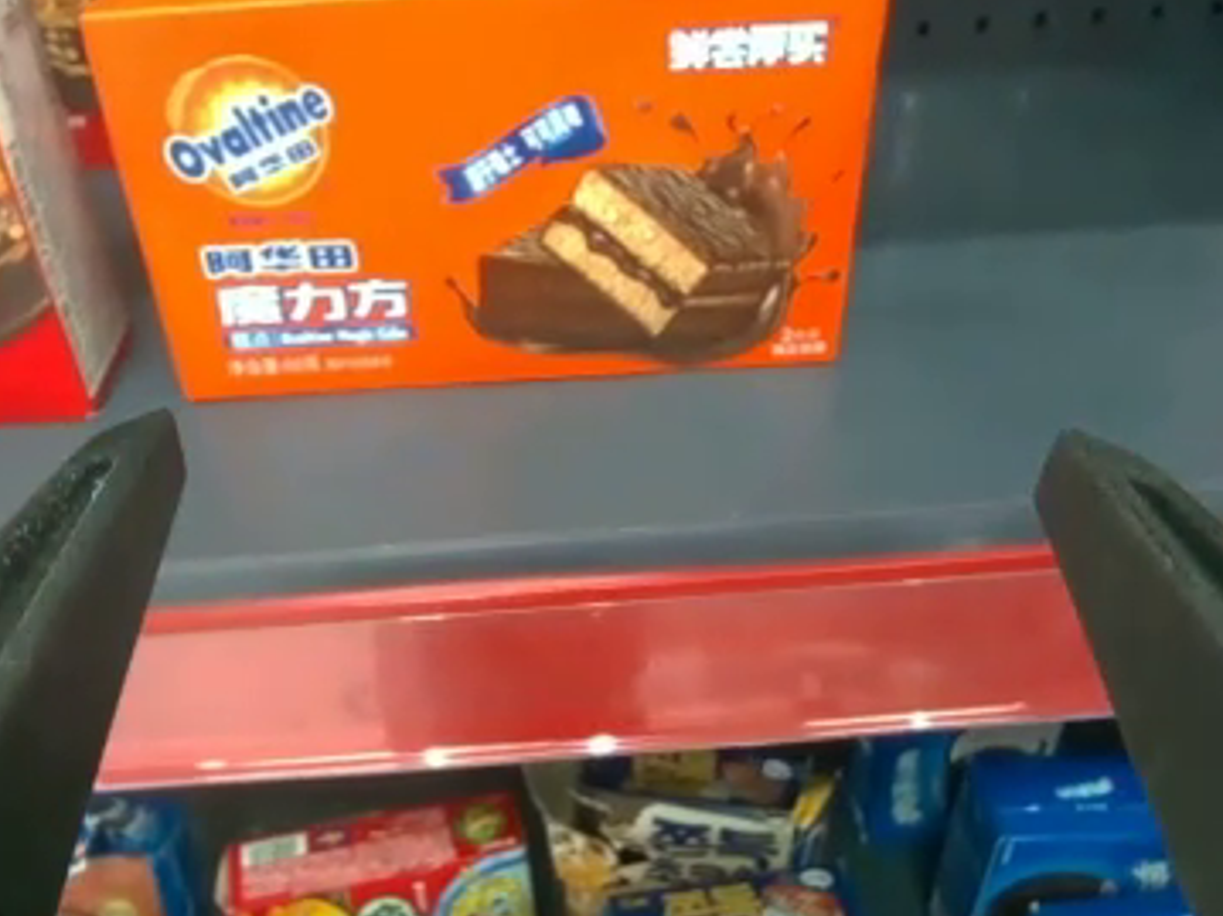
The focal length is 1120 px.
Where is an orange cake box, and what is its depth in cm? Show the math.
Pixel: (495, 154)
Edge pixels: (126, 186), (867, 140)
Size in pixels = sqrt((867 - 126)^2 + (186 - 140)^2) = 742 px
Real size ≈ 17.3 cm
Depth = focal length * real size / size in pixels = 1120 * 17.3 / 742 = 26.1 cm
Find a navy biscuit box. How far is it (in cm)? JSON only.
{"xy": [1054, 822], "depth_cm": 53.2}
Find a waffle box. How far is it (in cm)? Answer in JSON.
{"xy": [373, 900], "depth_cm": 57.1}
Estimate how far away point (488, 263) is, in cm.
27.6
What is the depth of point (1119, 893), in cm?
50.3
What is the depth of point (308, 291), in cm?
28.0
